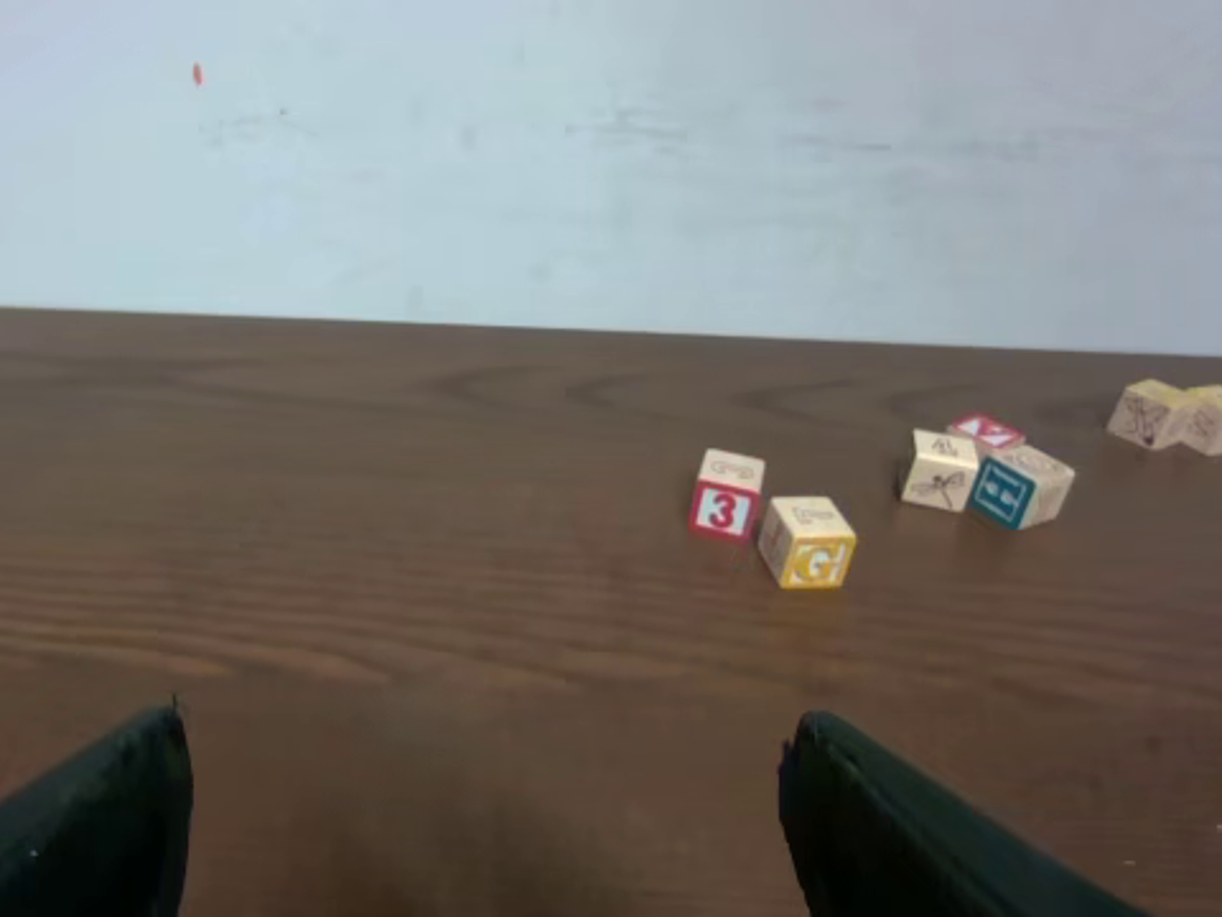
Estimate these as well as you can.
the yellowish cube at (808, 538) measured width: 1.6 in
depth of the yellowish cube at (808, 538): 14.2 in
